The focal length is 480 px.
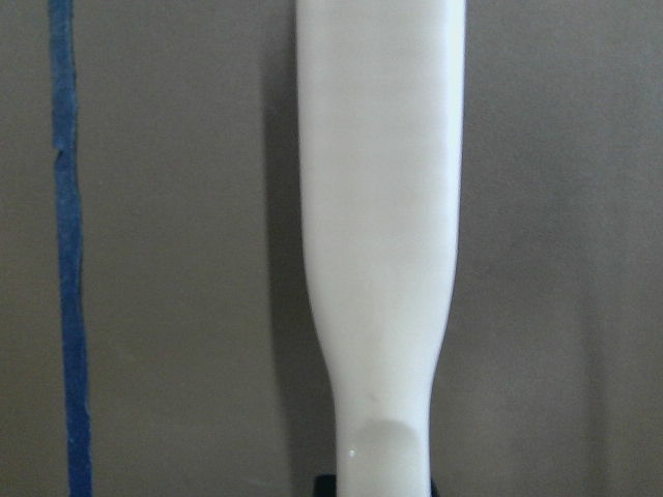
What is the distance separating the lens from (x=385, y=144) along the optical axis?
0.12 m

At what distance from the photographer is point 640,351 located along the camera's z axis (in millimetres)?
179

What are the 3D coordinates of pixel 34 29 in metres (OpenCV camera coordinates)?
(-0.114, -0.083, 0.182)

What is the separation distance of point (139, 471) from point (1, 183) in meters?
0.13

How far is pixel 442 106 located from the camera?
0.12 metres

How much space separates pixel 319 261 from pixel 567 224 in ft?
0.35

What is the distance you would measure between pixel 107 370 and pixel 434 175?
0.15 metres

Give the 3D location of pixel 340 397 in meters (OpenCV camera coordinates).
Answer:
(0.002, 0.039, 0.124)

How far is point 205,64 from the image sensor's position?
0.18 m

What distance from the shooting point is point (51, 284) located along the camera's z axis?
0.619 feet

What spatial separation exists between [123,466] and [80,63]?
15.9 centimetres

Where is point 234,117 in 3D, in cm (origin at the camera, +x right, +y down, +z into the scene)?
(-3.7, -4.9, 18.1)

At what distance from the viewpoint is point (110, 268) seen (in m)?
0.19

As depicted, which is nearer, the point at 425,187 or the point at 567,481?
the point at 425,187

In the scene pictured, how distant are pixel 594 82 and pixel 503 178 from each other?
0.05 metres

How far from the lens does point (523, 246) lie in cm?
17.9

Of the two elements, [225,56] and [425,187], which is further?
[225,56]

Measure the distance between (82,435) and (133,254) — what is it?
7.7 centimetres

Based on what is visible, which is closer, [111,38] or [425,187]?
[425,187]

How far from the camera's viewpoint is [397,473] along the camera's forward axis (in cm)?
12.0

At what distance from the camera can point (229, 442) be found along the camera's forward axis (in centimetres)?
19.0
